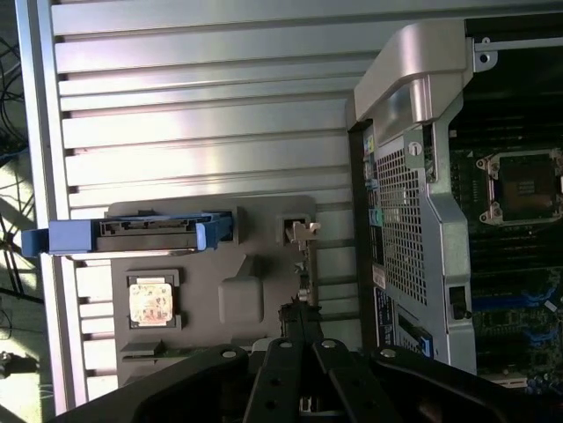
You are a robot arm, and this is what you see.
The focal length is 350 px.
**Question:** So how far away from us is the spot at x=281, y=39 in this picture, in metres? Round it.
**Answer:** About 0.36 m.

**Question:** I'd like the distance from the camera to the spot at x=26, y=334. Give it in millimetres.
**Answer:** About 1210 mm.

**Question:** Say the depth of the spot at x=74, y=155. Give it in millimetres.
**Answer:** About 371 mm.

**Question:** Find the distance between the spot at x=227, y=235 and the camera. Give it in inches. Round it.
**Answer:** About 13 in.

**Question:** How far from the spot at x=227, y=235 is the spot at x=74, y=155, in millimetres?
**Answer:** About 198 mm.

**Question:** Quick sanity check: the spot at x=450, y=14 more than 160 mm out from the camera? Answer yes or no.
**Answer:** Yes.

